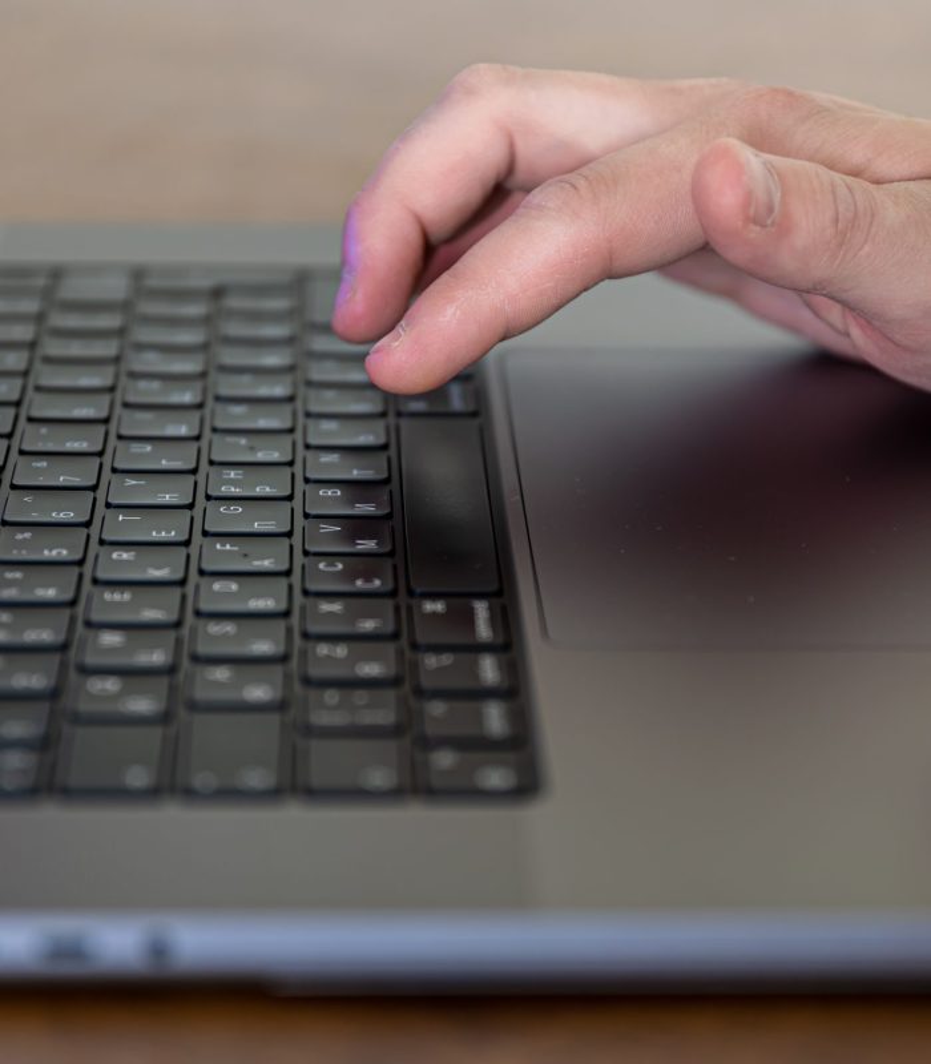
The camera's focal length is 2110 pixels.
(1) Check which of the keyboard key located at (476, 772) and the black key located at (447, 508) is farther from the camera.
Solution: black key
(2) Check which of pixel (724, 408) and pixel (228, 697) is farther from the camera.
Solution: pixel (724, 408)
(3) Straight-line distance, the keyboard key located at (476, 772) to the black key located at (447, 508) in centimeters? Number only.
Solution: 8.4
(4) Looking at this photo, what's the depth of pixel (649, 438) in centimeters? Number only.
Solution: 43.3
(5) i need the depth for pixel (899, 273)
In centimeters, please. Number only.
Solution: 40.7
